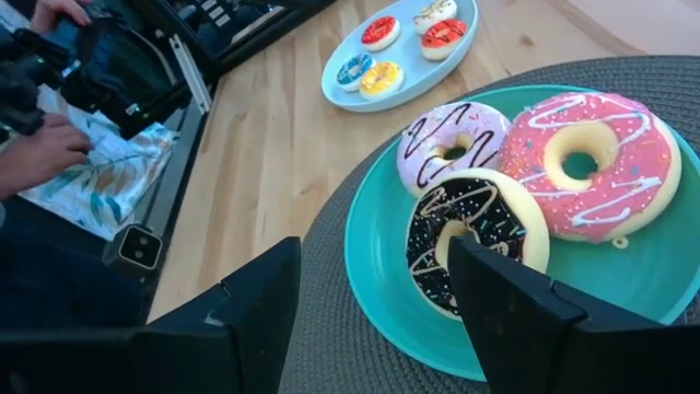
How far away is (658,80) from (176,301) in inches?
17.43

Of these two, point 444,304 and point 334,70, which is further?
point 334,70

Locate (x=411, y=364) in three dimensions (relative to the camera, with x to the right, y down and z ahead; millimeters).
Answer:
(37, 100, 211)

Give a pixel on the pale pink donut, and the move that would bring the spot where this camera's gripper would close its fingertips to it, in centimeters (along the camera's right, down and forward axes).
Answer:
[453,138], offset (6.3, -6.0, 14.4)

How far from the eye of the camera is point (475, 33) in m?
0.36

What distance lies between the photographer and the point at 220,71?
70.0 cm

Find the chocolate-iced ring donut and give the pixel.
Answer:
(497, 219)

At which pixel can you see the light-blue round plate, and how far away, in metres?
[416,67], 0.374 metres

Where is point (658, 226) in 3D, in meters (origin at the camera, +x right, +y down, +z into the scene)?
(0.153, 0.015, 0.174)

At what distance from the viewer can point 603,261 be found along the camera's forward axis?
184 millimetres

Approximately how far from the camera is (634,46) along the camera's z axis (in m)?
0.26

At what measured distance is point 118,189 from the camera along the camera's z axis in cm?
267.5

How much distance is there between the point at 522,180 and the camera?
0.19m

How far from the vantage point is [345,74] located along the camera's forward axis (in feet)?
1.37

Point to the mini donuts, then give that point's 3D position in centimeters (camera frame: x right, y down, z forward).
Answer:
[381, 31], at (3.8, -20.0, 43.0)

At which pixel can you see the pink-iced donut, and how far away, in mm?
(586, 164), 198 mm

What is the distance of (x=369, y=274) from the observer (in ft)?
0.79

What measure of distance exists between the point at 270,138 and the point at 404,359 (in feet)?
1.07

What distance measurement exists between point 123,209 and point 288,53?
2.64 m

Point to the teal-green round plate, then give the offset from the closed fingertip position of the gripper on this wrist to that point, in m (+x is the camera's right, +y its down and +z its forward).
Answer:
[382,306], offset (0.010, 0.050, 0.113)

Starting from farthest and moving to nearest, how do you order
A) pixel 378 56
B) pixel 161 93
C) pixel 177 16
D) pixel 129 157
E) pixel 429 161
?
pixel 129 157 > pixel 161 93 > pixel 177 16 > pixel 378 56 > pixel 429 161

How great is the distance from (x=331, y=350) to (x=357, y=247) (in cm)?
7.2

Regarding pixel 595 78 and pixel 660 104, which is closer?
pixel 660 104
